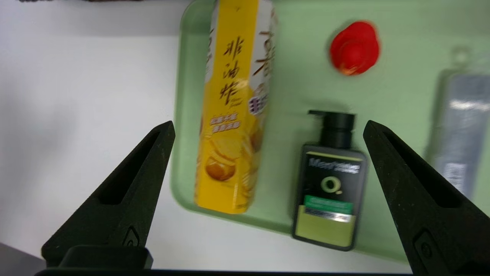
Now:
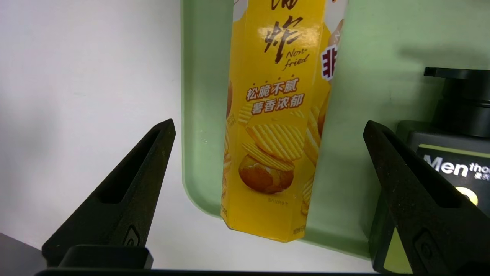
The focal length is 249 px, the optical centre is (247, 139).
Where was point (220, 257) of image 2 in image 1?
[193, 248]
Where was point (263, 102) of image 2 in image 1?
[219, 125]
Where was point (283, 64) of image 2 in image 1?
[229, 105]
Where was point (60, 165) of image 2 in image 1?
[72, 178]
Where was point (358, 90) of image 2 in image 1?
[282, 123]
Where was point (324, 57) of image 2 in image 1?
[250, 102]
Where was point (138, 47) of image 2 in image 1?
[146, 92]
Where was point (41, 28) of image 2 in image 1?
[78, 77]
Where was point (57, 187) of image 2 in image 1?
[67, 196]
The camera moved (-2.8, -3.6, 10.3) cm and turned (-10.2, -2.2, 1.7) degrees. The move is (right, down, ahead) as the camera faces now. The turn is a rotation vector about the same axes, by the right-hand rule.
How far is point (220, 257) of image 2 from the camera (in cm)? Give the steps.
In image 1: (193, 248)
Lens distortion: small
Corrected for the turn = (193, 248) rotated by (10.2, 2.2, -1.7) degrees = (208, 199)
Shift in y = 199 − 257 = -58 px
Pixels from centre = 199 − 139 = 60 px
Depth = (focal length × move down − pixels from centre × move ahead) ÷ shift = (249 × (-3.6) − 60 × 10.3) ÷ (-58) = (-896.4 − 618) ÷ (-58) = -1514.4 ÷ (-58) = 26.1 cm
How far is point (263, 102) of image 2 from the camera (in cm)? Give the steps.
In image 1: (219, 125)
Lens distortion: small
Corrected for the turn = (219, 125) rotated by (10.2, 2.2, -1.7) degrees = (227, 80)
Shift in x = 227 − 263 = -36 px
Pixels from centre = 227 − 247 = -20 px
Depth = (focal length × move right − pixels from centre × move ahead) ÷ shift = (249 × (-2.8) − (-20) × 10.3) ÷ (-36) = (-697.2 − (-206)) ÷ (-36) = -491.2 ÷ (-36) = 13.6 cm
